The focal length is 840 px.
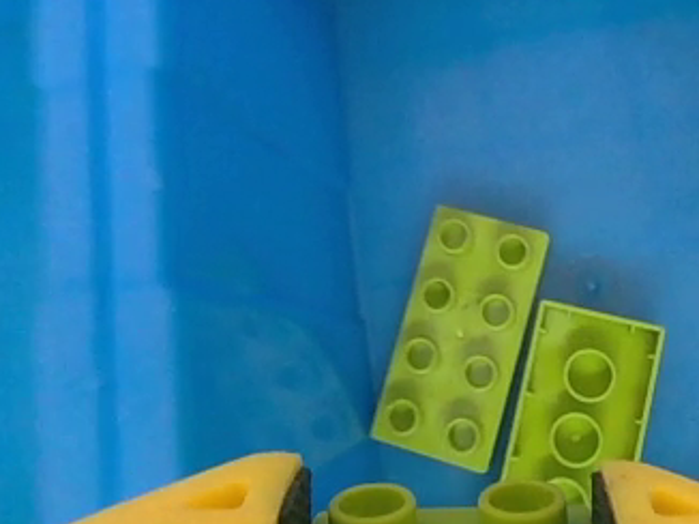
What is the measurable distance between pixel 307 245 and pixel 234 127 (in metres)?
0.04

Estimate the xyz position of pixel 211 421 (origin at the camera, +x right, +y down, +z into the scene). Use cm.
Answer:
(-2.2, 2.5, 14.2)

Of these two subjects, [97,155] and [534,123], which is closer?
[97,155]

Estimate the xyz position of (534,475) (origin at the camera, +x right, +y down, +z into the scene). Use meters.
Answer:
(0.046, 0.052, 0.208)

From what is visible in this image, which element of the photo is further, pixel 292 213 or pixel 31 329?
pixel 31 329

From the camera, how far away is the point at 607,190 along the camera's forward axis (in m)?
0.22

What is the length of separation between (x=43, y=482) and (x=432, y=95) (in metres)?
0.15

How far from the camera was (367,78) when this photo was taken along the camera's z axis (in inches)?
9.61

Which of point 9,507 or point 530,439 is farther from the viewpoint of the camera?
point 9,507

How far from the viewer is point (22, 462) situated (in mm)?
258

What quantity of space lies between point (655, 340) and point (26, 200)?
18.9 centimetres

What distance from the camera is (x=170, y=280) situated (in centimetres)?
13.6

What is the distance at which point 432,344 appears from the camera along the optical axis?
0.22 meters

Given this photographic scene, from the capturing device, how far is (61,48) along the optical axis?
145 mm

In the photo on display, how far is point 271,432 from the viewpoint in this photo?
0.539 ft

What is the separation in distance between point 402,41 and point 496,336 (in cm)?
9.1

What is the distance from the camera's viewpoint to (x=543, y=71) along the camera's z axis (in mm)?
231

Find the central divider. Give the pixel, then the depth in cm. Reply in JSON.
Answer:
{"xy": [93, 106], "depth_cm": 14.2}
